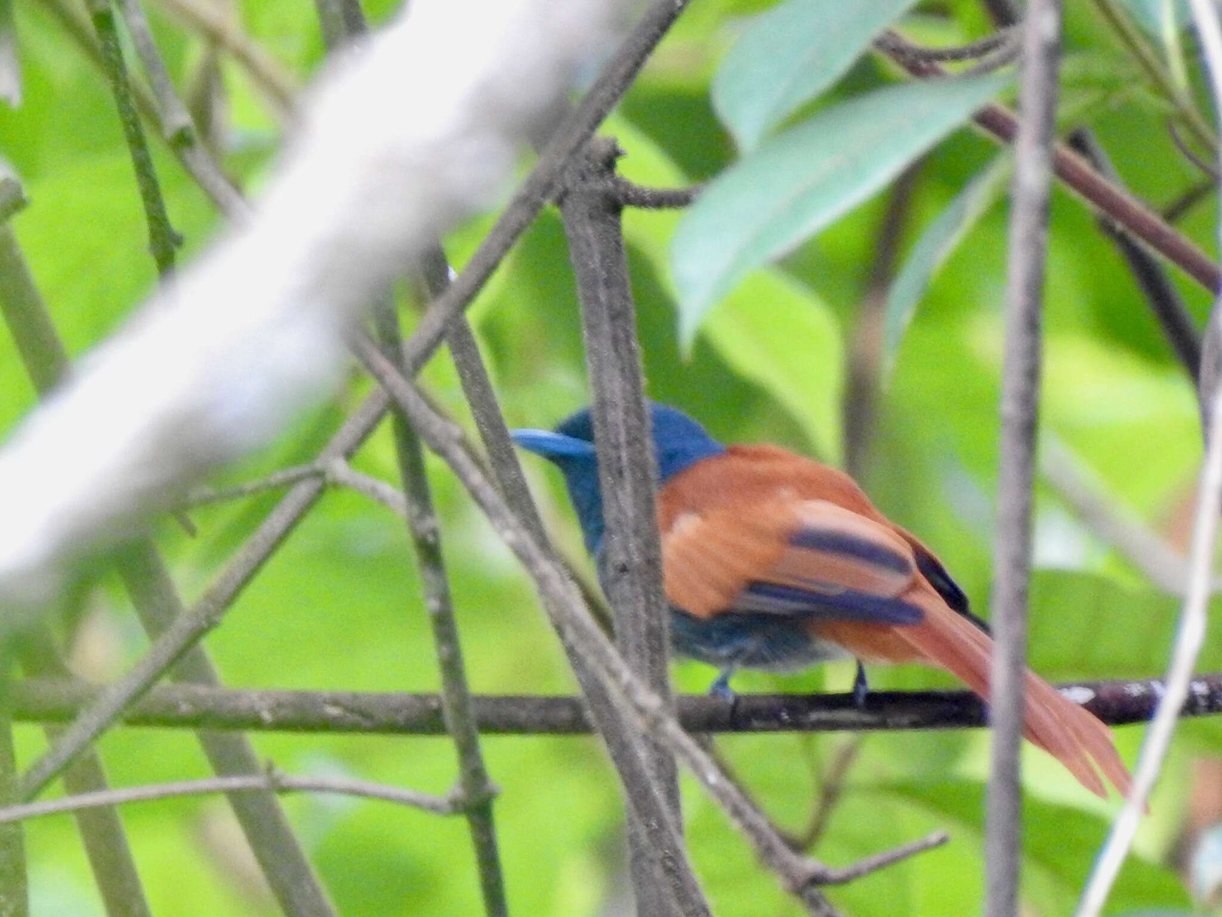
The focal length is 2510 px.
What's the length of the vector from the bird at (805, 577) to the green leaf at (749, 316)? (in centimetres)

7.0

What's the length of the vector from the spot at (111, 473) to the spot at (348, 624)? (in centimetres)

30.0

What's the length of the vector from the spot at (730, 488) to the spot at (946, 498)? (in centimetres)

14.3

Can you tell me whether the green leaf at (749, 316) or the spot at (111, 473) is closer to the camera?

spot at (111, 473)

Okay, the spot at (946, 498) versus the bird: which one's closer to the camera?

bird

How far off is the spot at (730, 488) from whoever took this picture? (in centimetres)

67.2

